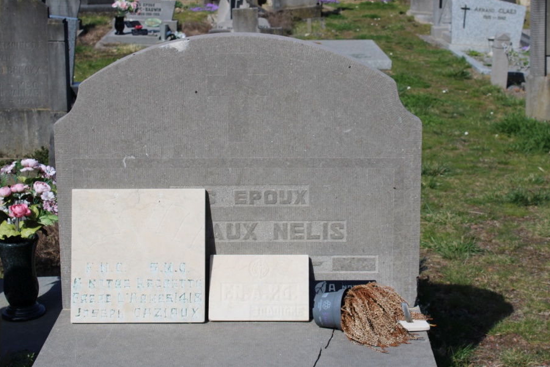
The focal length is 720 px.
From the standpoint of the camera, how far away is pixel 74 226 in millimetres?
3647

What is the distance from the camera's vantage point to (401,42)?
52.7ft

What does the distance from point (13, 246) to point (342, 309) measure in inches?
76.3

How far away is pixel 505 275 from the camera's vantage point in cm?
521

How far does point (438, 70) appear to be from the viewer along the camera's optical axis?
1310 cm

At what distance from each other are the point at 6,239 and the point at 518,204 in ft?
14.8

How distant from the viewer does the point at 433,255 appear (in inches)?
221

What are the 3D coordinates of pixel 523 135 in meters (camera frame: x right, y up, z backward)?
(3.01, 0.58, -8.75)

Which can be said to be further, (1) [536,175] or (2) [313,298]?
(1) [536,175]

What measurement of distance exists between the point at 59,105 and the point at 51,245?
2488mm

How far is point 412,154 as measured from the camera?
11.9 feet

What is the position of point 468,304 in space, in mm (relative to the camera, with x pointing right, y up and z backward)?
(1288, -809, -4805)

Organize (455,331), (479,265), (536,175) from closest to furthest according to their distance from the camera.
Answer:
1. (455,331)
2. (479,265)
3. (536,175)

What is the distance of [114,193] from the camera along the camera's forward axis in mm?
3655

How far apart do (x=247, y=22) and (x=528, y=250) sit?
652 centimetres

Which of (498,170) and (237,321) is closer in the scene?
(237,321)

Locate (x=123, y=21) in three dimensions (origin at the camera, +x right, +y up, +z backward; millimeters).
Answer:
(-3320, 3541, -15757)

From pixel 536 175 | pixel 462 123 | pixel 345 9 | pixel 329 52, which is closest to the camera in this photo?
pixel 329 52

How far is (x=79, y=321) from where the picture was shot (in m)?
3.62

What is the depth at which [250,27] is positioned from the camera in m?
10.9

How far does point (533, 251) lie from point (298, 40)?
298 cm

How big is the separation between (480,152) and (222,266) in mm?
5356
